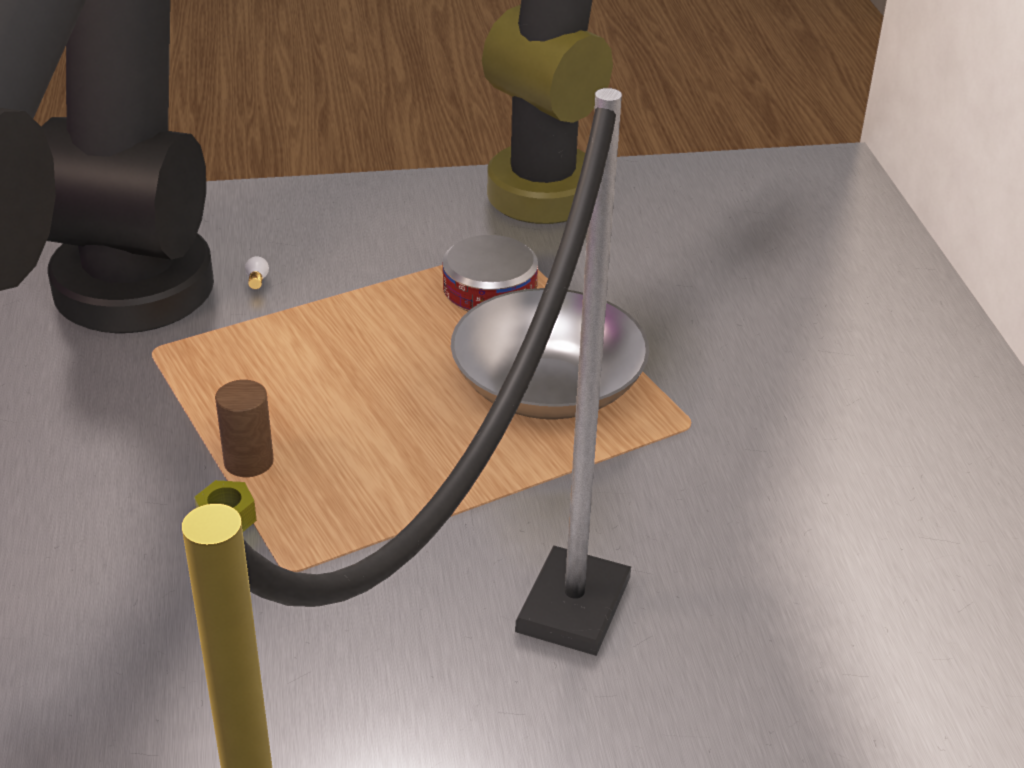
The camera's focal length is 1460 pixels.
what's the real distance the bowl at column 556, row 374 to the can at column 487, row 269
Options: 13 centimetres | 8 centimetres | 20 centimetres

13 centimetres

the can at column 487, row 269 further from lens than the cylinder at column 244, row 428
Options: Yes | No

Yes

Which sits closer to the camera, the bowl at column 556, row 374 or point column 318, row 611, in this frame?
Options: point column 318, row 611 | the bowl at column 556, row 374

point column 318, row 611

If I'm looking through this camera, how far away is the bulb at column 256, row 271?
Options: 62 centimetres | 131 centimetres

131 centimetres

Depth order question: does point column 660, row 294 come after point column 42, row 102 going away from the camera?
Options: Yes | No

No

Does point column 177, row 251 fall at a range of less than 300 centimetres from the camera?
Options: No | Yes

Yes

